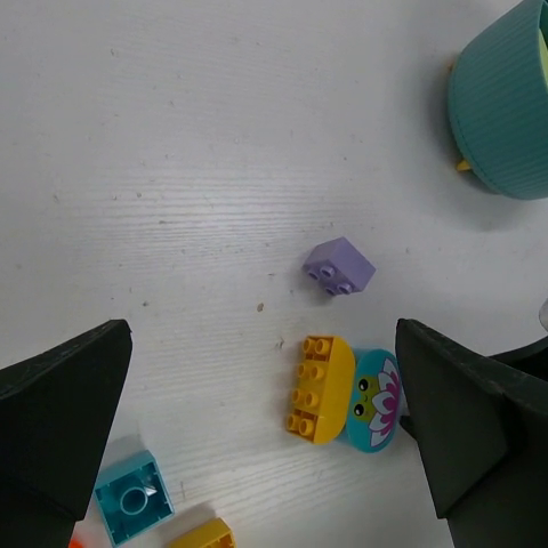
Prompt: The purple brick — how wide is it in reality (cm)? Just the number.
Response: 4.1

Prompt: Could you estimate how far the purple brick is from the camera (cm)? Just the number.
Response: 27.4

